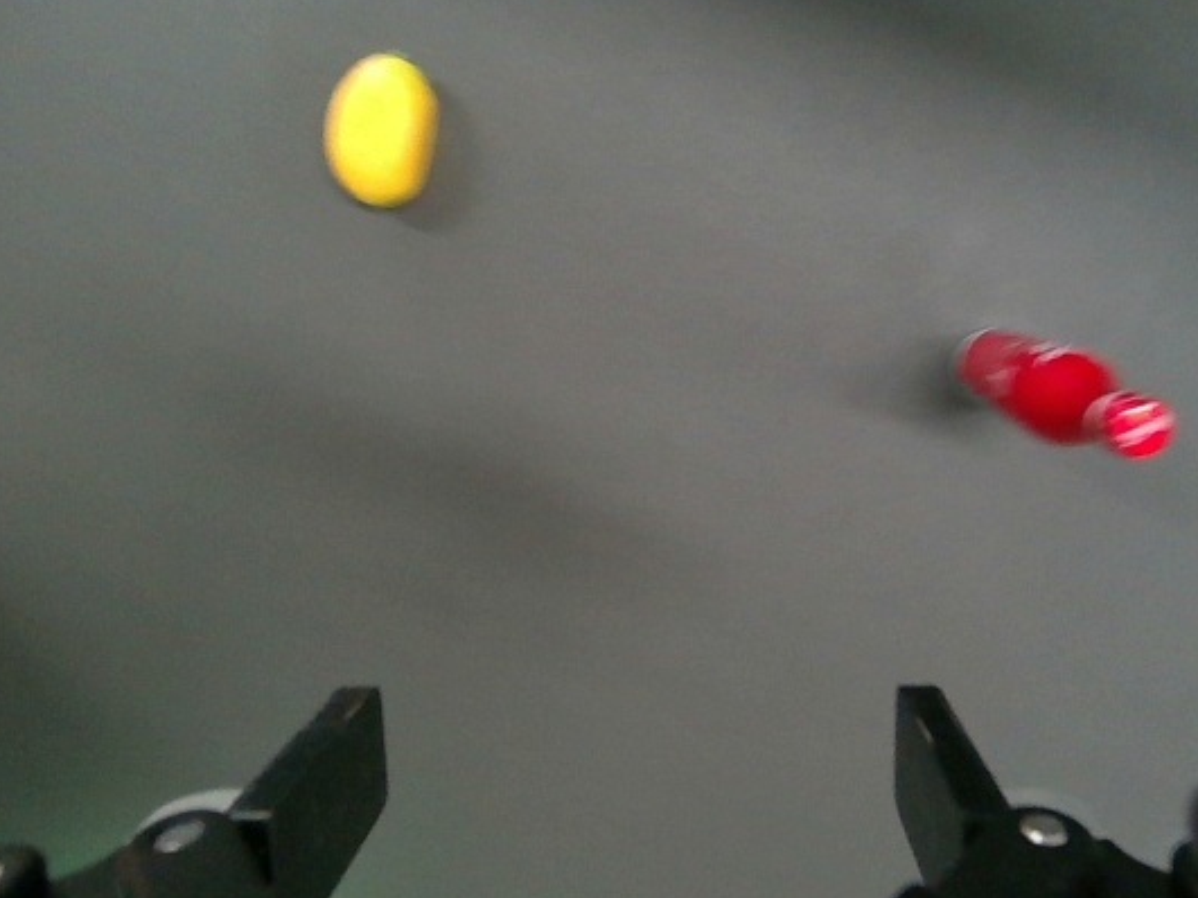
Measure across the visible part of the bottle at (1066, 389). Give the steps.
True size ≈ 4.9 cm
Edges: (1046, 441), (1082, 351)
Size in the image = √((1082 - 1046)² + (441 - 351)²) = 97 px
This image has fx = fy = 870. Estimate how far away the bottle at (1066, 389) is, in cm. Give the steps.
Distance from the camera = focal length · true size / size in the image = 870 · 4.9 / 97 = 43.9 cm
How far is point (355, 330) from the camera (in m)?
0.536
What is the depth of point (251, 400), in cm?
54.1
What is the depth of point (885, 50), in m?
0.523
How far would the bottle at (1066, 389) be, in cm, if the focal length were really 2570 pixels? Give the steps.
Distance from the camera = focal length · true size / size in the image = 2570 · 4.9 / 97 = 129.8 cm
